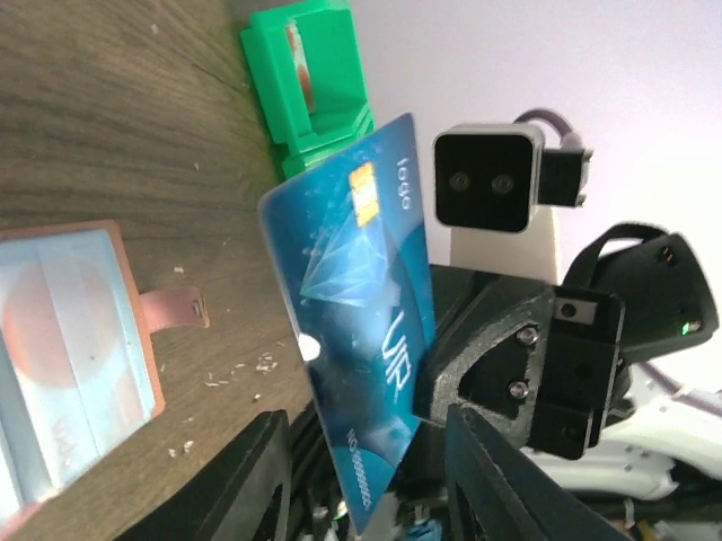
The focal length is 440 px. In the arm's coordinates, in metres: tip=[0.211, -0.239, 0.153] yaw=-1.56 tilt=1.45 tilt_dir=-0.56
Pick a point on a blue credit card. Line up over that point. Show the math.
Blue credit card: at (342, 224)
Spot straight below the gripper: (350, 436)
Gap right in the picture ≈ -0.032 m
Gap up in the picture ≈ 0.032 m
Picture right, in the arm's axes = (cos(yaw), sin(yaw)) = (cos(-1.56), sin(-1.56)) = (0.011, -1.000)
Picture up, in the arm's axes = (-sin(yaw), cos(yaw)) = (1.000, 0.011)
Move = gap right × picture right + gap up × picture up = -0.032 × (0.011, -1.000) + 0.032 × (1.000, 0.011) = (0.032, 0.032) m
Target = tip + move = (0.211, -0.239) + (0.032, 0.032) = (0.243, -0.207) m
Length of the move = √(0.032² + 0.032²) = 0.045 m
Lined up already (within 0.02 m)? 0.045 ≥ 0.02, so no
